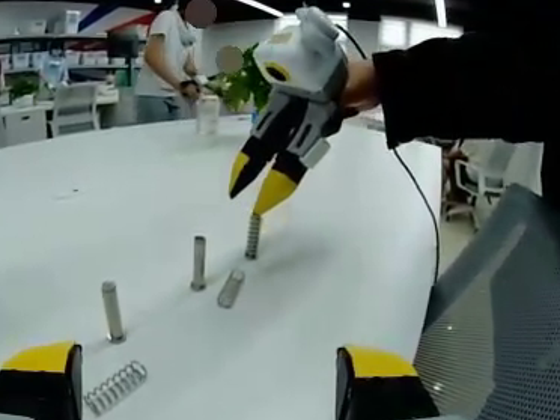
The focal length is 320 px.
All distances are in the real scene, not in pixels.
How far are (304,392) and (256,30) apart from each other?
22.114 ft

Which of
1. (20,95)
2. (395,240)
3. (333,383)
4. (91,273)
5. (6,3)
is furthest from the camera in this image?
(6,3)

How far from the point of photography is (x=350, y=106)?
1.039ft

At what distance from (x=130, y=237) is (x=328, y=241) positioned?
27.8 centimetres

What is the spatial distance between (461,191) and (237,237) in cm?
339.5

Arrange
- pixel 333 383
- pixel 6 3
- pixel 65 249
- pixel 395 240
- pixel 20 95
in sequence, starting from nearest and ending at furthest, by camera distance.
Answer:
pixel 333 383, pixel 65 249, pixel 395 240, pixel 20 95, pixel 6 3

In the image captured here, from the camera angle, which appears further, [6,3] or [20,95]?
[6,3]

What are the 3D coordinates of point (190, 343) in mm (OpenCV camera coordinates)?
(-71, 114, 244)

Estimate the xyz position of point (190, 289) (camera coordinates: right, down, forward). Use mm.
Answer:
(-91, 84, 315)

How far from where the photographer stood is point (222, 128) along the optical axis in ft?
4.38

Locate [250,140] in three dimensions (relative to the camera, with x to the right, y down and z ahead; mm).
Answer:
(-30, -74, 336)

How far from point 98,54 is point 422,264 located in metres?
6.17

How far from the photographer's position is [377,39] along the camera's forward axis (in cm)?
507.7

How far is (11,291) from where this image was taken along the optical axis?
237mm

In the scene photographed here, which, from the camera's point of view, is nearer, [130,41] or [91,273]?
[91,273]

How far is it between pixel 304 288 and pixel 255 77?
755mm

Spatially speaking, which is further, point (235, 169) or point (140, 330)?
point (235, 169)

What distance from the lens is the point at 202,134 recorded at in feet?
3.75

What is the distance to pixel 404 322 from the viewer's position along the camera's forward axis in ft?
1.01

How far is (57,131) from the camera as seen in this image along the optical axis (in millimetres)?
2501

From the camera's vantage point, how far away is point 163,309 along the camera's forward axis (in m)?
0.28

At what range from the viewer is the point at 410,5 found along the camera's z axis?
441.9cm

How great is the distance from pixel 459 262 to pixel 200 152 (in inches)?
28.94
